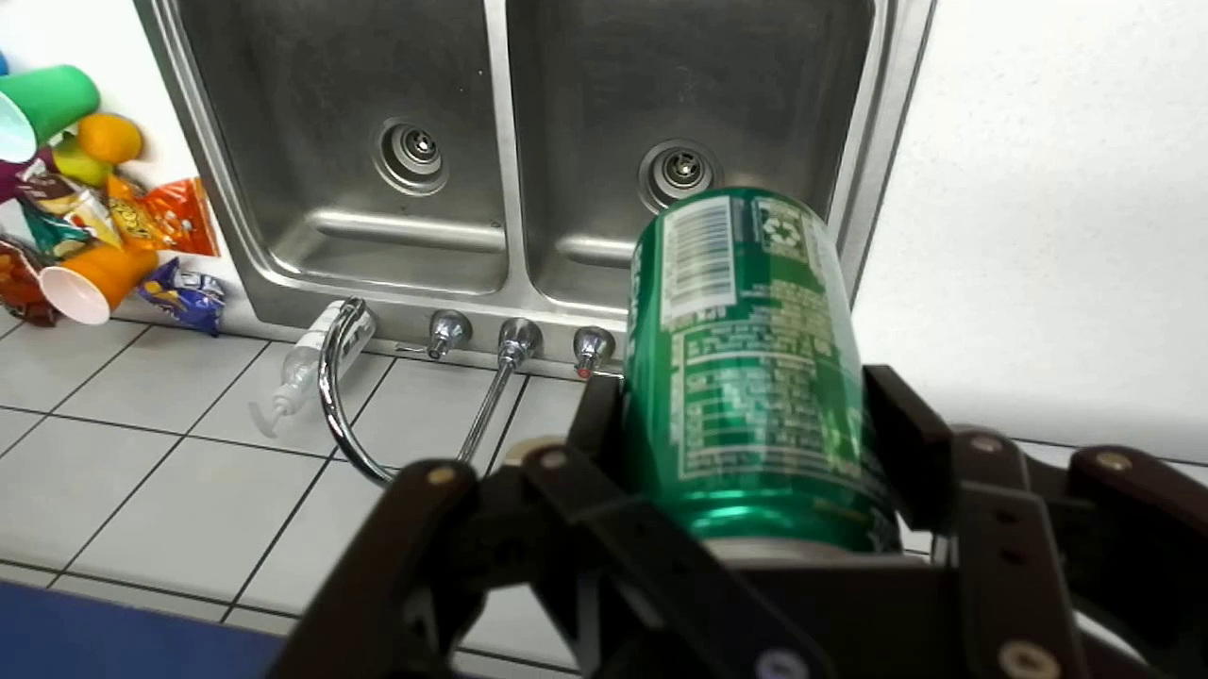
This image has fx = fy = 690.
The estimated width of the orange cup seen at (94, 279) is 8.3 cm.
Seen from the camera, of the green can seen at (752, 463) and the orange cup seen at (94, 279) the further one is the orange cup.
The drain seen at (677, 171) appears at a camera distance of 88.3 cm.
